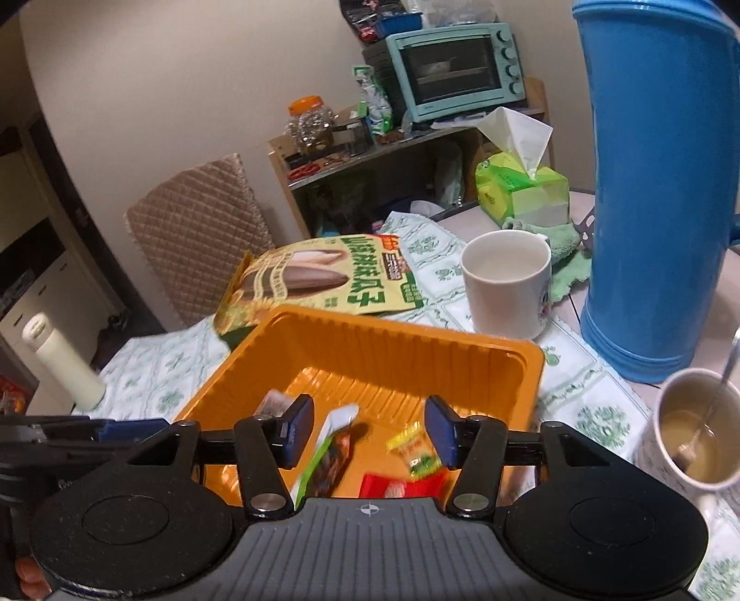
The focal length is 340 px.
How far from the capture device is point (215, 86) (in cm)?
91.4

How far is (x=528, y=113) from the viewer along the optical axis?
35.62 inches

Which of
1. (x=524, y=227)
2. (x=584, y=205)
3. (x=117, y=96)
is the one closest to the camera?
(x=524, y=227)

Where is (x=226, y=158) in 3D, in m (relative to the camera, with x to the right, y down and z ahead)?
(-0.424, -0.478, 0.891)

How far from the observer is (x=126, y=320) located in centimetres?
252.0

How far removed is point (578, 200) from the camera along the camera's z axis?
1.561 ft

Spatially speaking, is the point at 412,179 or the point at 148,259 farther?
the point at 412,179

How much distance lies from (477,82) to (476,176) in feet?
2.250

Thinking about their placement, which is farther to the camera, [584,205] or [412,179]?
[412,179]

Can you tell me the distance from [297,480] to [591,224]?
16.52 inches

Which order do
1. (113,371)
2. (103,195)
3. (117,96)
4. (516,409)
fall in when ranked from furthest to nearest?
1. (103,195)
2. (117,96)
3. (113,371)
4. (516,409)

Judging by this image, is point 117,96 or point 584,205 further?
point 117,96

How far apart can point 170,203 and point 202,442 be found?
107.8 centimetres

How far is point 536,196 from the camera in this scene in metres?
0.400

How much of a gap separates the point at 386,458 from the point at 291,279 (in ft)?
0.884

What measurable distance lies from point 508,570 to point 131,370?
2.045 ft

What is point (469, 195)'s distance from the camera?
1.092 metres

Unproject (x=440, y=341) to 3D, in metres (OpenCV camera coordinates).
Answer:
(0.054, 0.017, 0.257)

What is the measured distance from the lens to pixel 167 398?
0.405 m

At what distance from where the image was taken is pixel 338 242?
1.689ft

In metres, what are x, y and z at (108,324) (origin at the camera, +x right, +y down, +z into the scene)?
(-2.295, 0.049, 2.425)

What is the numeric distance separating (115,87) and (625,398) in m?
1.535

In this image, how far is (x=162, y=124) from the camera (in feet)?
3.017
